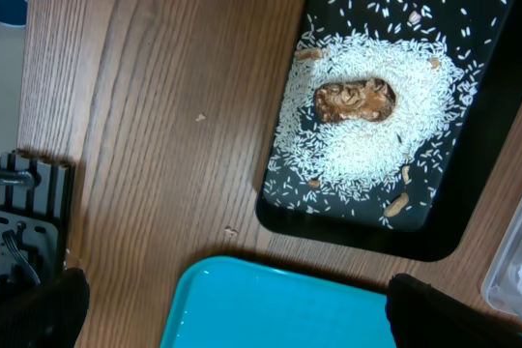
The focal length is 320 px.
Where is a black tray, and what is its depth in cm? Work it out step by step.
Position in the image: (479, 145)
Edges: (285, 82), (503, 142)
Apparent span = sqrt((503 - 285)^2 + (142 - 82)^2) = 226 px
Physical span: about 19.7 cm
Depth = focal length * physical span / apparent span = 320 * 19.7 / 226 = 27.9 cm
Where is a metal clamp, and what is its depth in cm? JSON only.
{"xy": [1, 174], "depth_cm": 28.2}
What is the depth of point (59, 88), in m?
0.283
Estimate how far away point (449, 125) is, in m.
0.282
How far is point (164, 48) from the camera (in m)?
0.273
